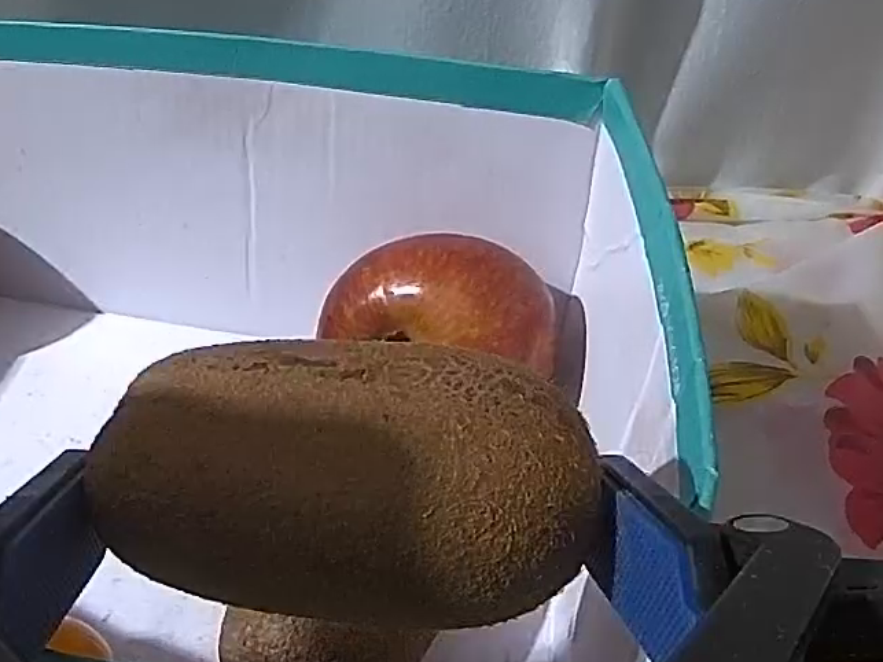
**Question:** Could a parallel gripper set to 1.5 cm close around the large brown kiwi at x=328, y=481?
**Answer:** no

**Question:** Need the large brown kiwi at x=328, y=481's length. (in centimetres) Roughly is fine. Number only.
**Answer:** 6

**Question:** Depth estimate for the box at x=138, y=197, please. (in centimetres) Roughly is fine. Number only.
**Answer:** 33

